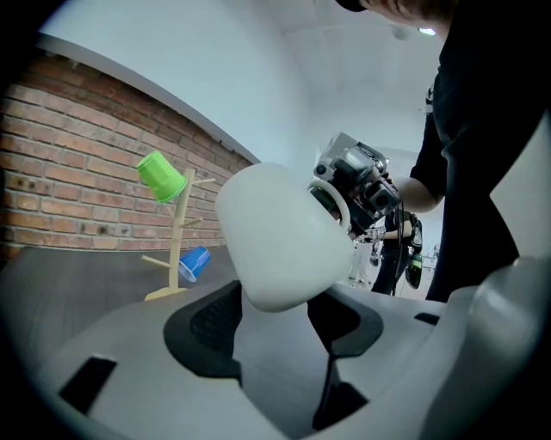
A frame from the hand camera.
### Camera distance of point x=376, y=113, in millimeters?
1276 mm

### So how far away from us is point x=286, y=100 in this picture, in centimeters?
108.9 cm

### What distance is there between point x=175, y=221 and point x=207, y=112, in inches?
23.0 in

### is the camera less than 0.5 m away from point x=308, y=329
yes

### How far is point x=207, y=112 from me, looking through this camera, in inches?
19.1 in

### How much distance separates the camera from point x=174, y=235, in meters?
0.240 m

